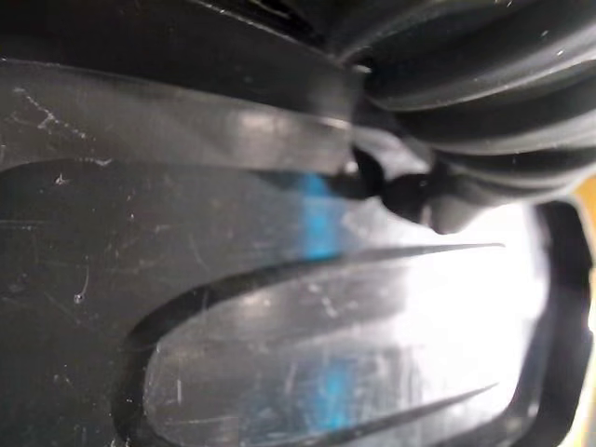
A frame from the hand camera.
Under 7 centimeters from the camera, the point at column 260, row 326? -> no
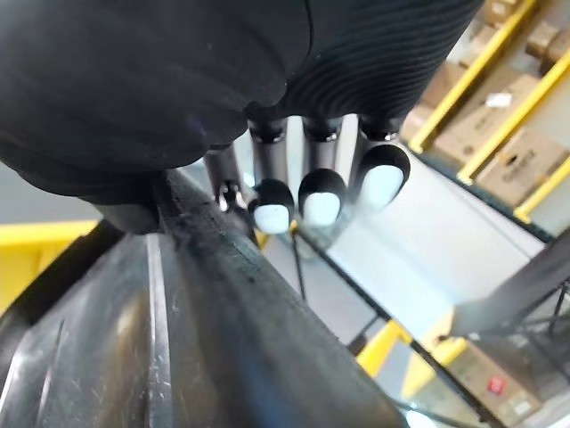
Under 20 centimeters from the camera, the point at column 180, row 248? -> yes
